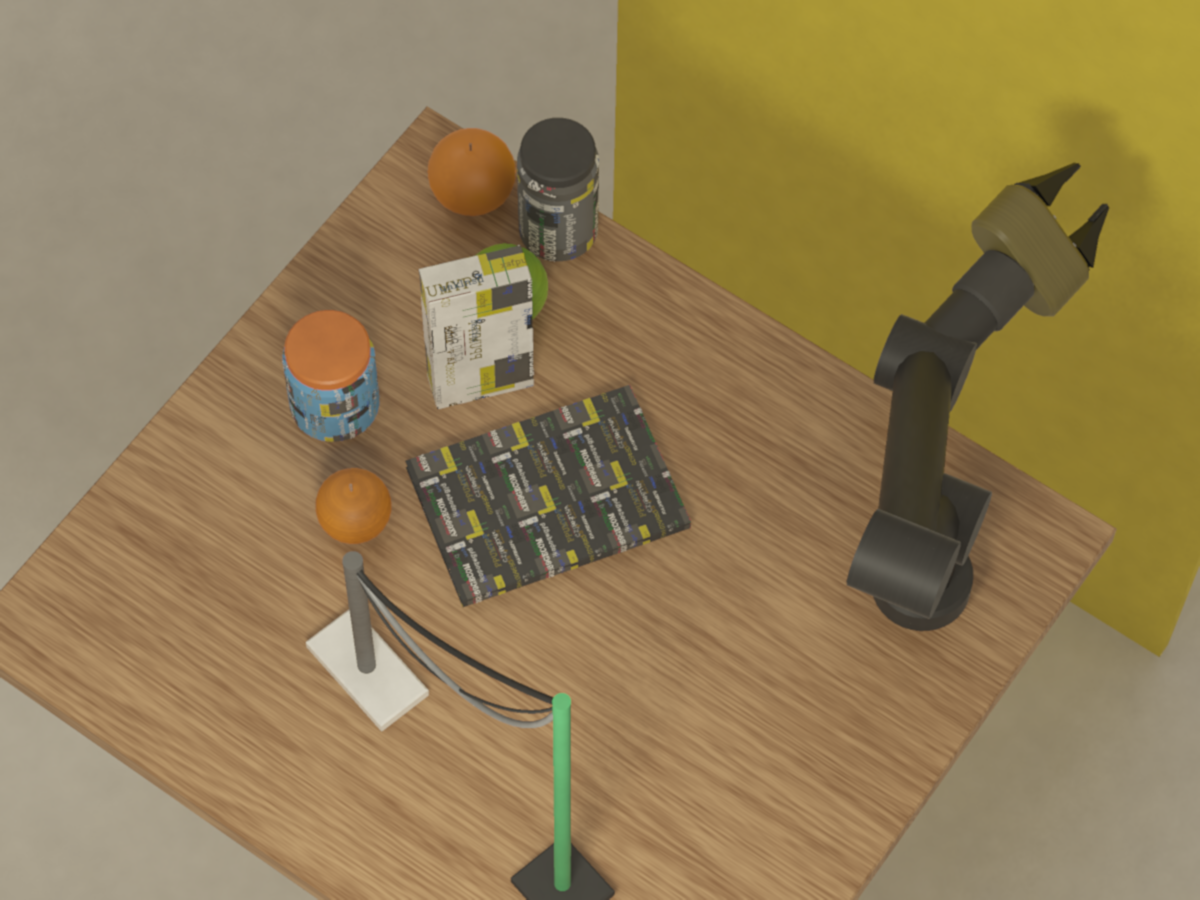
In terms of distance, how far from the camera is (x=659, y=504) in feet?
9.575

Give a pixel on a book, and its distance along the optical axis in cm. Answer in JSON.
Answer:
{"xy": [547, 495], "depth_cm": 292.2}

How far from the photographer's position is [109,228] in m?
4.102

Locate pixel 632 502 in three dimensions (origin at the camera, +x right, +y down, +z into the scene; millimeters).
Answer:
(29, 47, 2919)

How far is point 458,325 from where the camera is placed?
2852 millimetres

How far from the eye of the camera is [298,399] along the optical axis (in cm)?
290.4

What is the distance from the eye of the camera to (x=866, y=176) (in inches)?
134.56

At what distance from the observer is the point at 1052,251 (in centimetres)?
293.6

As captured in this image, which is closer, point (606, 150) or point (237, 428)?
point (237, 428)

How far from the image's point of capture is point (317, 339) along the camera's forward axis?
9.459 feet

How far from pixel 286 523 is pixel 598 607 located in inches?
11.41

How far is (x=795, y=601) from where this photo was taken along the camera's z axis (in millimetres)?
2891

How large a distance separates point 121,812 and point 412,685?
1010 millimetres

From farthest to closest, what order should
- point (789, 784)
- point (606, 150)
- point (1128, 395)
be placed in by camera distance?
point (606, 150) → point (1128, 395) → point (789, 784)

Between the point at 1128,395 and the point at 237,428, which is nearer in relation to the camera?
the point at 237,428

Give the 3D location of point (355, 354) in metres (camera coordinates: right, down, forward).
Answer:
(-0.215, -0.084, 2.876)

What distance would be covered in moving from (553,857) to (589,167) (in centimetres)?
62.1

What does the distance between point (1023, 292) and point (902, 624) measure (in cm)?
32.0
